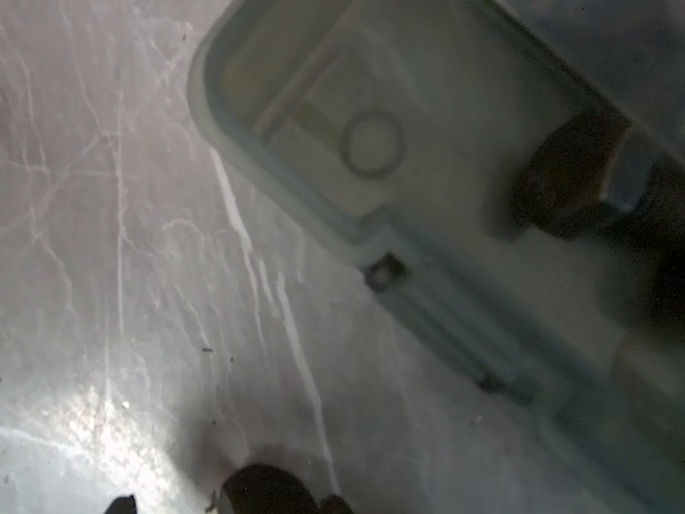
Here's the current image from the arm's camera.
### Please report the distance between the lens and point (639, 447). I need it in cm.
12.0 cm

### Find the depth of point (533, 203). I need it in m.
0.107 m

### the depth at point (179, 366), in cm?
10.5 cm

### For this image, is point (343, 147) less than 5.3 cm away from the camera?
No

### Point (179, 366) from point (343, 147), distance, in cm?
6.7 cm

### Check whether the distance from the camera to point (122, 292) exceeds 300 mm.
No

